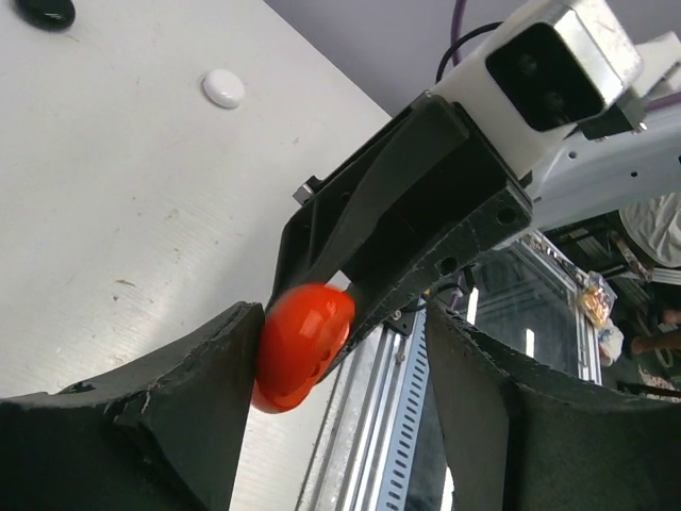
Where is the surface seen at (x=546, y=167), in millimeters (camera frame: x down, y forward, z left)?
(-68, 307, -152)

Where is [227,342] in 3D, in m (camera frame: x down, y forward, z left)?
(0.021, 0.107, 0.029)

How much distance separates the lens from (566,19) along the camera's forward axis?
14.0 centimetres

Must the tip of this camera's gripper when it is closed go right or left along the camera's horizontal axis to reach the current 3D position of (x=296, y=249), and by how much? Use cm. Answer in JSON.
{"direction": "left", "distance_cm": 2.3}

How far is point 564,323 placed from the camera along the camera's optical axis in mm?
814

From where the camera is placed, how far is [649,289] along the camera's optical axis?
2.51 meters

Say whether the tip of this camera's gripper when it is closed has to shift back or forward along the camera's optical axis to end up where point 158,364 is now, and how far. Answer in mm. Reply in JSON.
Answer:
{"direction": "back", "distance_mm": 62}

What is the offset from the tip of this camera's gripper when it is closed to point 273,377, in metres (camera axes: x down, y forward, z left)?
(0.021, -0.012, 0.022)

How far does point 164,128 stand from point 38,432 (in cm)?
45.4

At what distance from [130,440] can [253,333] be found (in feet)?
0.25

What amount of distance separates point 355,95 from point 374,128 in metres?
0.06

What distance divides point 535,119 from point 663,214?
175.2 cm

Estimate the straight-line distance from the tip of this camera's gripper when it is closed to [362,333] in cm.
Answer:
3.1

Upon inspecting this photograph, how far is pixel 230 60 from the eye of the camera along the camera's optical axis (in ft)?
1.76

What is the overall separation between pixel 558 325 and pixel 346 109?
56.3 cm

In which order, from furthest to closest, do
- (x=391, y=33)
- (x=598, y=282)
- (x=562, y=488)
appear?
(x=598, y=282) > (x=391, y=33) > (x=562, y=488)

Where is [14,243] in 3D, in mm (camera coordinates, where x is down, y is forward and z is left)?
(-13, 326, 258)

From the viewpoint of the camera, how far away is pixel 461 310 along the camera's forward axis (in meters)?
0.63

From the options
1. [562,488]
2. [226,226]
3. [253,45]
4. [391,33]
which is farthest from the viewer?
[391,33]

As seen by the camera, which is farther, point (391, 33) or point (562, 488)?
point (391, 33)

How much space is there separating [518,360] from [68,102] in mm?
457

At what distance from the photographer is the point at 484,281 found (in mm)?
700

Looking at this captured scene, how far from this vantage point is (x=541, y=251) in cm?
84.5

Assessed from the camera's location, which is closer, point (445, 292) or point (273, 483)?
point (273, 483)

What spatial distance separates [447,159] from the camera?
0.609ft

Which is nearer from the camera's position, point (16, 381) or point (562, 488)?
point (562, 488)

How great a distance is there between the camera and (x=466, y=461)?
0.314 feet
